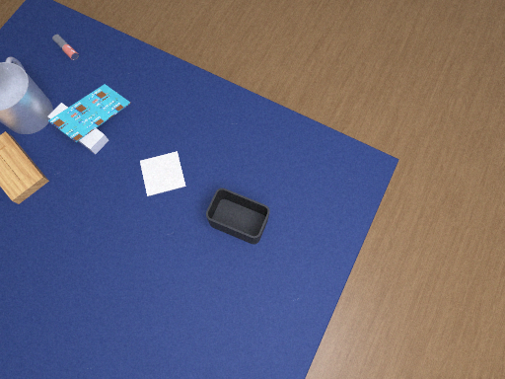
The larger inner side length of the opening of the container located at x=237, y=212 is 0.094 m.
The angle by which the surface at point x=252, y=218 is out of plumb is 90°.
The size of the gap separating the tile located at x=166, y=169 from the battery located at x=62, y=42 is 0.278 m.
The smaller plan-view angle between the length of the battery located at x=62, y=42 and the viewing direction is 47°.
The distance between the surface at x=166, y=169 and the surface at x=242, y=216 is 0.174 m.
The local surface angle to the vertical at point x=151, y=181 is 90°.
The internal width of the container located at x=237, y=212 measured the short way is 0.055 m.
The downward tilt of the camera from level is 72°.
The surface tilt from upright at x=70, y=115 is 73°.
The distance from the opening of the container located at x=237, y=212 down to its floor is 0.057 m.
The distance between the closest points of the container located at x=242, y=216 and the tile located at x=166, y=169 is 0.069 m.
